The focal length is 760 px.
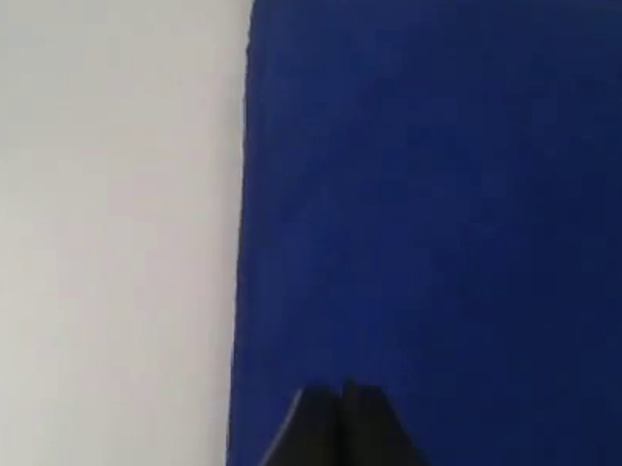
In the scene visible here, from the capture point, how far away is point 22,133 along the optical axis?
224mm

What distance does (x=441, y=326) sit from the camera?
220 mm

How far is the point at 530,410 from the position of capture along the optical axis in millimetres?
219

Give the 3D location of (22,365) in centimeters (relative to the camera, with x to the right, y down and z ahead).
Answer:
(-7.9, 3.6, 21.4)

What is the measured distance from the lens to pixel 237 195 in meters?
0.226

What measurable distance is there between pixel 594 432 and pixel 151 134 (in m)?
0.154

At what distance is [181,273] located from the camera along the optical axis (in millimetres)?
221

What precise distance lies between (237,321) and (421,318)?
5.3cm

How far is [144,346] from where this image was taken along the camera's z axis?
21.7cm

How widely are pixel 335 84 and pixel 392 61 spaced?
19 millimetres

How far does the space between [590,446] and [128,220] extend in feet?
0.483

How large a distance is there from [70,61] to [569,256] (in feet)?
0.517

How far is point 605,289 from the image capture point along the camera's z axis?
0.739 ft

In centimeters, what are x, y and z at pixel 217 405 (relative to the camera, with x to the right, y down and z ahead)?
(-2.6, 4.9, 21.6)

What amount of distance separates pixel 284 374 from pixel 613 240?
0.105 meters

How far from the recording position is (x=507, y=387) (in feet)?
0.719

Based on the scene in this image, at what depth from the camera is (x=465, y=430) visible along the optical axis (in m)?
0.217

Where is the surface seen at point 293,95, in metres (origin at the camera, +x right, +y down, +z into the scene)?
(-0.005, -0.041, 0.227)
